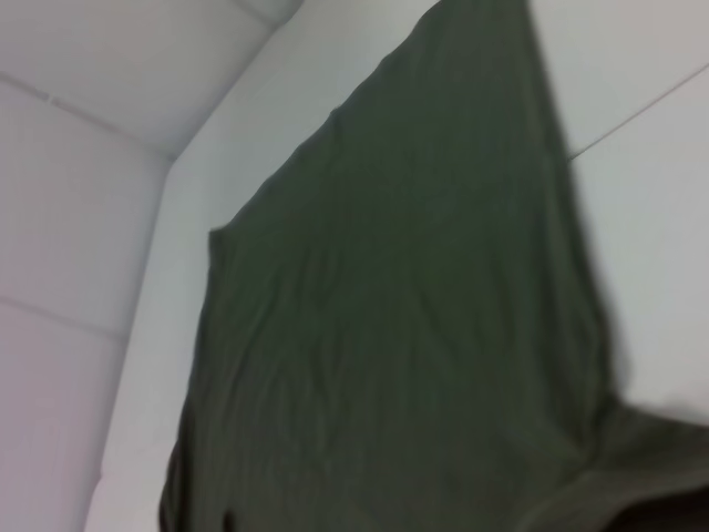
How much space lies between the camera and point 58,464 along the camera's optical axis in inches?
37.36

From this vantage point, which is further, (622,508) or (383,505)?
(383,505)

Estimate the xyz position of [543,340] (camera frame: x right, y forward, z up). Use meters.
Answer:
(0.097, 0.357, -0.038)

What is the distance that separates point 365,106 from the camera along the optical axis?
660 millimetres

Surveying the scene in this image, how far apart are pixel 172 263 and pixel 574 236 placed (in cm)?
78.1

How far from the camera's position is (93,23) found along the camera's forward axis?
104.3 cm

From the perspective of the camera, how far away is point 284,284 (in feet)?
2.178

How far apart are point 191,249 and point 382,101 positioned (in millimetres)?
455

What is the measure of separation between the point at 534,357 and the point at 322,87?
513mm

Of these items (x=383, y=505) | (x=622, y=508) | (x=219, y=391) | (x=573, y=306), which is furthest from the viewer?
(x=219, y=391)

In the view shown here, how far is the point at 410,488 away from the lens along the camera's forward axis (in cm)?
40.5

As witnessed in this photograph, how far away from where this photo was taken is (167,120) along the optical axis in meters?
1.210

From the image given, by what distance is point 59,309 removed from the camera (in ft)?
3.439

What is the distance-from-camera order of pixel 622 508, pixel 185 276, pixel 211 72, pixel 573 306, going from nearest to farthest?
pixel 622 508 < pixel 573 306 < pixel 185 276 < pixel 211 72

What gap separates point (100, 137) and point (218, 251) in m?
0.520

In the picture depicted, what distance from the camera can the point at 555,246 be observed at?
37.8 centimetres

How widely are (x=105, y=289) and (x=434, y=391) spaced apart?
32.76 inches

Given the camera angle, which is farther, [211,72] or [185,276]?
[211,72]

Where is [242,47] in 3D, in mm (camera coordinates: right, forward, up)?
(-187, 1060, 348)

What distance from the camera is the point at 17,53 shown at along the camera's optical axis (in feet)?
3.610

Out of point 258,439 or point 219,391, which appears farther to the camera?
point 219,391

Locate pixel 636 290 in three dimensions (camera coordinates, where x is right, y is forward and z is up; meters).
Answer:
(0.133, 0.327, -0.011)

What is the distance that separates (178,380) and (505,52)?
0.546 metres
